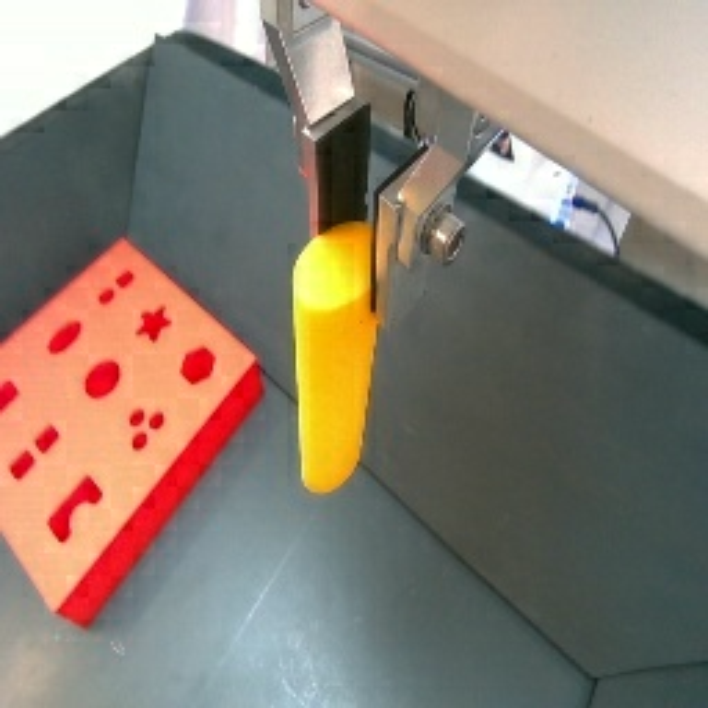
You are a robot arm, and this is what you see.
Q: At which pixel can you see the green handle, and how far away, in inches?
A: Not in this picture
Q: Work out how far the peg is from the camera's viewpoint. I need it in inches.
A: 6 in
